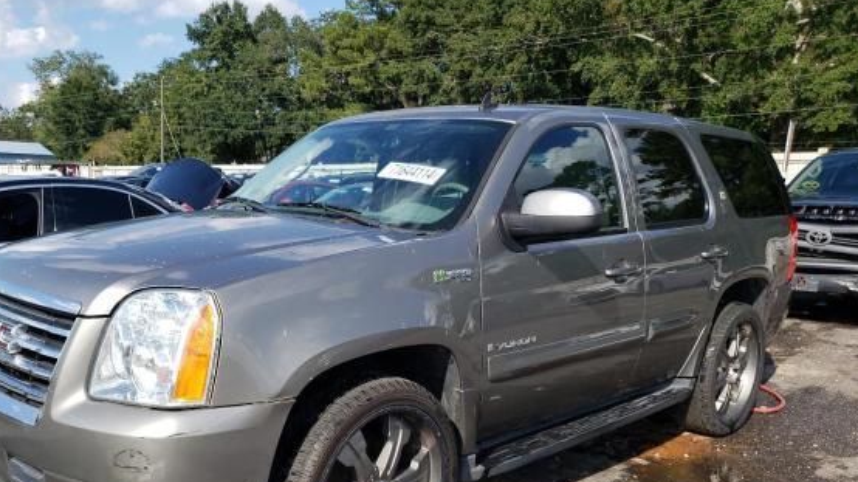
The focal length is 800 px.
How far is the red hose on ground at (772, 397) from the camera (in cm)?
582.6
